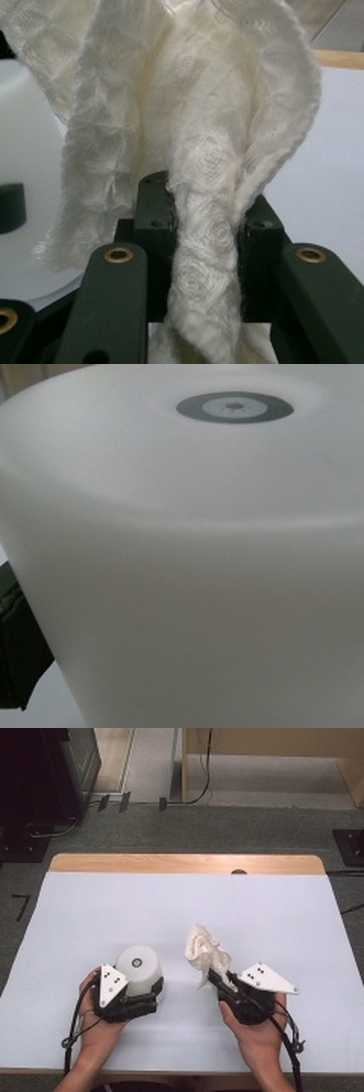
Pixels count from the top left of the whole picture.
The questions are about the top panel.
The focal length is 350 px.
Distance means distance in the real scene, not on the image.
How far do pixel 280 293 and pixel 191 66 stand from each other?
60 millimetres

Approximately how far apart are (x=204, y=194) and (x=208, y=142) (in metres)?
0.014

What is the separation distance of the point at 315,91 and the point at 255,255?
0.041m

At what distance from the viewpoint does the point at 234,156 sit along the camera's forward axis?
0.087 meters

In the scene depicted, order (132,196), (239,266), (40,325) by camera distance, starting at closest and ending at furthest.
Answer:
1. (40,325)
2. (239,266)
3. (132,196)

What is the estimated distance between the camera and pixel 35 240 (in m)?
0.188

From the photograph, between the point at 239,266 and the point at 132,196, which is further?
the point at 132,196

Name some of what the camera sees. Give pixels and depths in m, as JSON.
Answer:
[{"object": "crumpled cream paper towel", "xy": [188, 111], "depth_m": 0.093}]

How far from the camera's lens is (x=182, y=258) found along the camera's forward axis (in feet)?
0.255

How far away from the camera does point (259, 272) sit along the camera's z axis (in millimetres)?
79

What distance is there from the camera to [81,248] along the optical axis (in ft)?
0.371

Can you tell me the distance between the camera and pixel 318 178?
26.4cm

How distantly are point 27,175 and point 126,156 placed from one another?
95mm

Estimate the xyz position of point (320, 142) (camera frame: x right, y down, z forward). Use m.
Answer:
(0.116, -0.034, 0.296)

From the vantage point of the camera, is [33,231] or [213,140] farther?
[33,231]

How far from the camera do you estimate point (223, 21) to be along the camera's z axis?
3.52 inches

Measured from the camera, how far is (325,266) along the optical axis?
0.070 m

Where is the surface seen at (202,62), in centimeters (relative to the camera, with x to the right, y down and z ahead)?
(0.5, -3.1, 9.1)
